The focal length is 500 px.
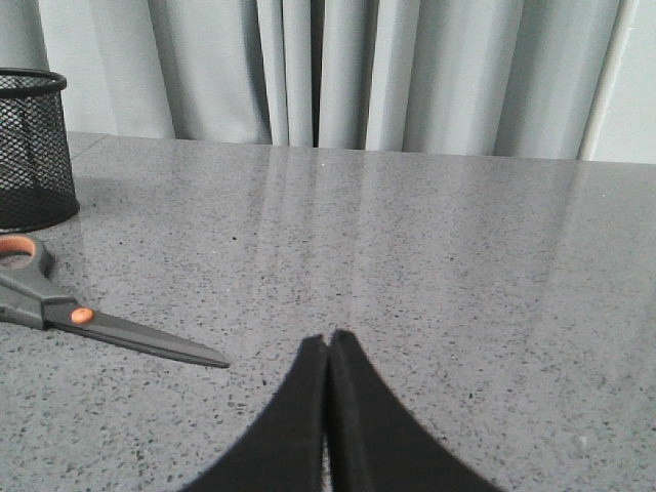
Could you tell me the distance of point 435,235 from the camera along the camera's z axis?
39.1cm

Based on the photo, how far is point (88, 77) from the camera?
56.2 centimetres

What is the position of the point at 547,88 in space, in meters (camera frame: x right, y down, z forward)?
(0.258, -0.176, 0.606)

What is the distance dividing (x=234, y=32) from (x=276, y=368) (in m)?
0.459

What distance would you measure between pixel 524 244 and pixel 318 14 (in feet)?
1.185

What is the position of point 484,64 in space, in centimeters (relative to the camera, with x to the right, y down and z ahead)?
(17.5, -19.6, 57.9)

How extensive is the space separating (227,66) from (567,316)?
469 millimetres

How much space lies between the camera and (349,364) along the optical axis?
0.095 metres

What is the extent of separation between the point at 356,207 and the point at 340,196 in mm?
30

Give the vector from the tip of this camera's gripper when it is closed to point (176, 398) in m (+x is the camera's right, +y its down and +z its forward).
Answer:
(-0.068, 0.039, 0.102)

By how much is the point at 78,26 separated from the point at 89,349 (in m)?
0.431

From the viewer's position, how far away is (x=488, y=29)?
1.842 ft

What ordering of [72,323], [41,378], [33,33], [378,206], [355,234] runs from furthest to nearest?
[33,33] → [378,206] → [355,234] → [72,323] → [41,378]

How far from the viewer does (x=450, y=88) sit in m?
0.601

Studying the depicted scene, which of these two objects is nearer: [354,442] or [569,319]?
[354,442]

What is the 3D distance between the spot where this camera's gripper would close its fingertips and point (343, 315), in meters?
0.166

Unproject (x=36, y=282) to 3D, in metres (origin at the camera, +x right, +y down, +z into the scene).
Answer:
(-0.161, 0.026, 0.276)

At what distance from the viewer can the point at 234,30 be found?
57.8cm

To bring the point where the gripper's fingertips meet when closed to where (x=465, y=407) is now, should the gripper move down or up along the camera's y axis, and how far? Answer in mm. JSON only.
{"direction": "down", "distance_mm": 45}

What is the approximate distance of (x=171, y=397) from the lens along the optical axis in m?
0.219

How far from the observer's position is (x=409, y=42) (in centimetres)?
57.5

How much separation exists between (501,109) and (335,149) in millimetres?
211

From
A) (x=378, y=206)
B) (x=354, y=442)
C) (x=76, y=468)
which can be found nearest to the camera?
(x=354, y=442)

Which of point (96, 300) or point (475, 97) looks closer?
point (96, 300)

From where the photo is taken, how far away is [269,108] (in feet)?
1.978

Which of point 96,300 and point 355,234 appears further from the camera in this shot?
point 355,234

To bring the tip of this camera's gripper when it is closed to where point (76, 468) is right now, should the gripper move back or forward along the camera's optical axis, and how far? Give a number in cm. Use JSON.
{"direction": "forward", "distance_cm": 6.7}
